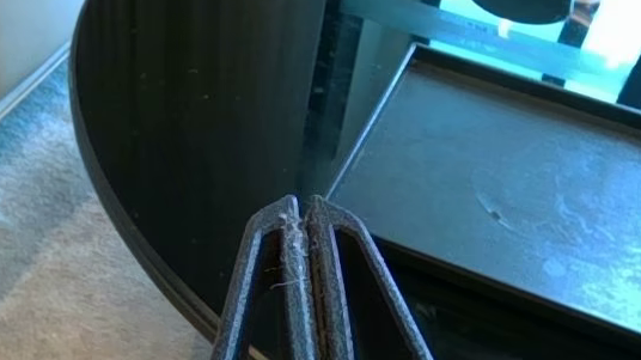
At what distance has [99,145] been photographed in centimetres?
55.4

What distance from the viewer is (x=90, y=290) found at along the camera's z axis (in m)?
1.01

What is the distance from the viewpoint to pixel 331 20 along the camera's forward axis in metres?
0.74

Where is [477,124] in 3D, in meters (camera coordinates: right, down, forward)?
(0.121, -0.041, 0.641)

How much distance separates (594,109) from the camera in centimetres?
67.2

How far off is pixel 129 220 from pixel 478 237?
0.24 metres

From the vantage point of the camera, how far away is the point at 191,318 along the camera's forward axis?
1.480ft

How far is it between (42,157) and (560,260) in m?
0.89

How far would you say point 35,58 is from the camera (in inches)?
44.43

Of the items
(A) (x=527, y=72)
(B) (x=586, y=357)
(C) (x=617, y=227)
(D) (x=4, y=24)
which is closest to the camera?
(B) (x=586, y=357)

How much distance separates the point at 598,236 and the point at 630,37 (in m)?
0.31

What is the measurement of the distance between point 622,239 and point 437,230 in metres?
0.13

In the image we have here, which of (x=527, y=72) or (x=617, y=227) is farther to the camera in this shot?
(x=527, y=72)

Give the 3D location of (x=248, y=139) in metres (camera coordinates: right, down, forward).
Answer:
(-0.056, -0.029, 0.589)

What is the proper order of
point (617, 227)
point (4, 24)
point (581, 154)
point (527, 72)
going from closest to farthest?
1. point (617, 227)
2. point (581, 154)
3. point (527, 72)
4. point (4, 24)

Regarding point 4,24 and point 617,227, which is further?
point 4,24

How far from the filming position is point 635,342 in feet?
1.58

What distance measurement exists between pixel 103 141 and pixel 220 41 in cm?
17.1

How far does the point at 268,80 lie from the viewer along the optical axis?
2.143 ft

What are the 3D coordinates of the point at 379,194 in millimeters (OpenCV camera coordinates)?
(40, 12, 563)

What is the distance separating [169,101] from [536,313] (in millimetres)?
313

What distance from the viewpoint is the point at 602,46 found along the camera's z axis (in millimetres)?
782
